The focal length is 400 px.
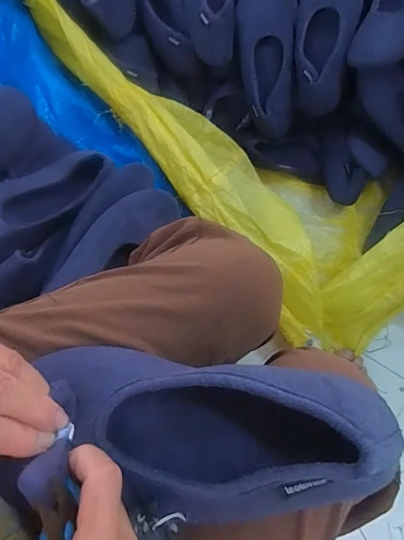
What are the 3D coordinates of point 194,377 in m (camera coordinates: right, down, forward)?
(-0.005, 0.064, 0.243)

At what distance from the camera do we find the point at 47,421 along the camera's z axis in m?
0.232

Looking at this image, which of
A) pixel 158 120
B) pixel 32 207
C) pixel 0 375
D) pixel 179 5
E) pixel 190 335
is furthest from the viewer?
pixel 179 5

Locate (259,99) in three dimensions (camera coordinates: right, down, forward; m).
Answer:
(0.106, -0.318, 0.726)

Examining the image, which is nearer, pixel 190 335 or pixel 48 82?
pixel 190 335

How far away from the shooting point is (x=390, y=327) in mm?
756

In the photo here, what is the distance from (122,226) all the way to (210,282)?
9.48 inches

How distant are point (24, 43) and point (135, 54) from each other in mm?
195

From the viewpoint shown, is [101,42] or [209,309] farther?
[101,42]

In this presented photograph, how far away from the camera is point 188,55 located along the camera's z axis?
0.711 meters

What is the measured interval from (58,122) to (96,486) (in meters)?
0.620

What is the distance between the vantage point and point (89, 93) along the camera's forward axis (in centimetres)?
67.8

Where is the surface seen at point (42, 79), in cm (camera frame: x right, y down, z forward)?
(-26.9, -32.2, 65.5)

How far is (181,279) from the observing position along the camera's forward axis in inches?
12.12

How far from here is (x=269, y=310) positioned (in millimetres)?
331

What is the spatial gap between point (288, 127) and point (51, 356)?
64.9cm

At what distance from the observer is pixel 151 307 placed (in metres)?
0.299

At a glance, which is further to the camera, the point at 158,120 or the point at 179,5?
the point at 179,5

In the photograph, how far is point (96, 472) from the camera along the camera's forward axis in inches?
8.51

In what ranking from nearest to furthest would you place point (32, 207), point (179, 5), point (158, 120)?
point (32, 207) < point (158, 120) < point (179, 5)

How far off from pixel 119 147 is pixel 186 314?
0.476 m

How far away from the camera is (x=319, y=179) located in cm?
80.6

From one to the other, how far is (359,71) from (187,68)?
30.6cm
